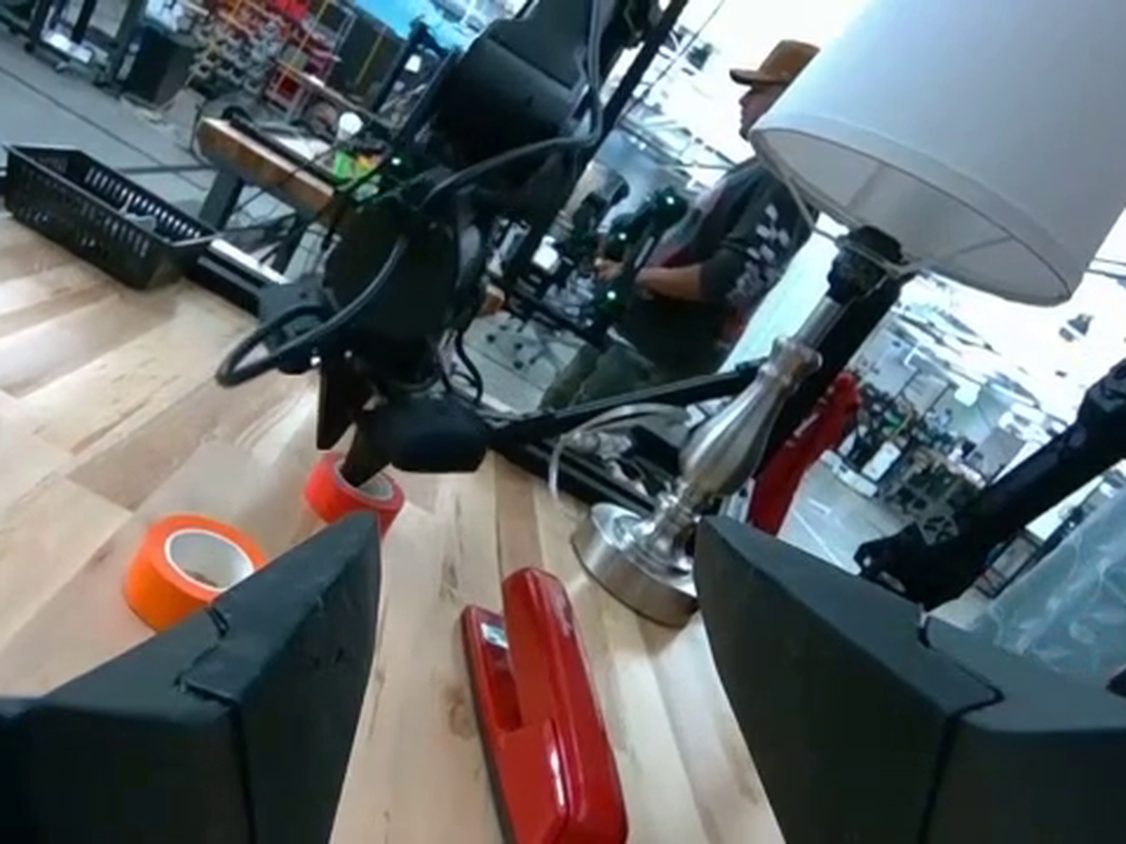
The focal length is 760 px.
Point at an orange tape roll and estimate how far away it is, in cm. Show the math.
Location: (198, 554)
Edges: (127, 602), (232, 528)
Apparent size = sqrt((232 - 127)^2 + (602 - 528)^2) = 128 px
Physical size ≈ 5.9 cm
Distance = focal length * physical size / apparent size = 760 * 5.9 / 128 = 35.0 cm
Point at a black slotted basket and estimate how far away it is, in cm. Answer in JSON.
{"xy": [69, 195], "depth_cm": 60.5}
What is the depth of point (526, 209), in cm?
40.5
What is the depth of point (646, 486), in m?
0.908
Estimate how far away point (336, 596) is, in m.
0.083
